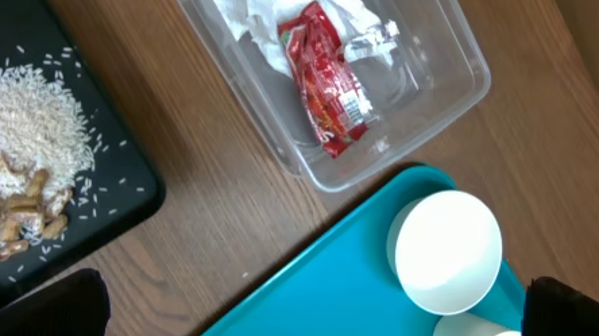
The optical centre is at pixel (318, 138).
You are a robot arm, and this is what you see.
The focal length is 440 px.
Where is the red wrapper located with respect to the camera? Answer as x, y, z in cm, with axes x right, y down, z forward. (0.9, -5.0, 40.4)
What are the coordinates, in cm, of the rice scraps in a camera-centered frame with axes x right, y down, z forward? (-24.8, -1.7, 35.4)
